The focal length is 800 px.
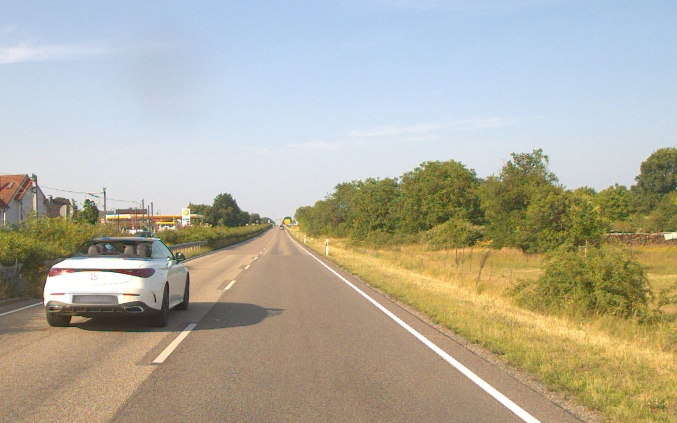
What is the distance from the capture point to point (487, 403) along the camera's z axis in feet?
23.8

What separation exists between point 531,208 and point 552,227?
65.7 inches

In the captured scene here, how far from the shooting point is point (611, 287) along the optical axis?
66.0ft

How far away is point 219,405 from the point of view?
6894 millimetres

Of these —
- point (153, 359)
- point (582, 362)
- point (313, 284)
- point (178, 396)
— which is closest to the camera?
point (178, 396)

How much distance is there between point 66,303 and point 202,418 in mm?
4783

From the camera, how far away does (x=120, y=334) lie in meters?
11.5

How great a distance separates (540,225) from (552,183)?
285 centimetres

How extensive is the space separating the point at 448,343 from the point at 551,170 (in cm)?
4832

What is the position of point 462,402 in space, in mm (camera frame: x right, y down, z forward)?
(1124, 1652, 7254)

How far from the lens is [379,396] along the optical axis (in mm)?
7475

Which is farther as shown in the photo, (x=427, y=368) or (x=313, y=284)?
(x=313, y=284)

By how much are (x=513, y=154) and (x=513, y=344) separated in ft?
157

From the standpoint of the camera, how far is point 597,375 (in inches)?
357

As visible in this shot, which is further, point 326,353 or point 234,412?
point 326,353

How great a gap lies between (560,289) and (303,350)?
42.0 ft

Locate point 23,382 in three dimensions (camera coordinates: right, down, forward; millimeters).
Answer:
(-3154, 1635, 7818)

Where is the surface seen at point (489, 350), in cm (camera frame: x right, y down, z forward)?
(207, 182, 1100)

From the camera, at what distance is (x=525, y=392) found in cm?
774

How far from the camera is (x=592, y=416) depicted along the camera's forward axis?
7.13 meters

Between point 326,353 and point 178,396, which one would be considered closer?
point 178,396

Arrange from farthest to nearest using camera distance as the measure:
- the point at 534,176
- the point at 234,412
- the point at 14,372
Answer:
the point at 534,176 → the point at 14,372 → the point at 234,412

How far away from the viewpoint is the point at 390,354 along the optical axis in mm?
10069
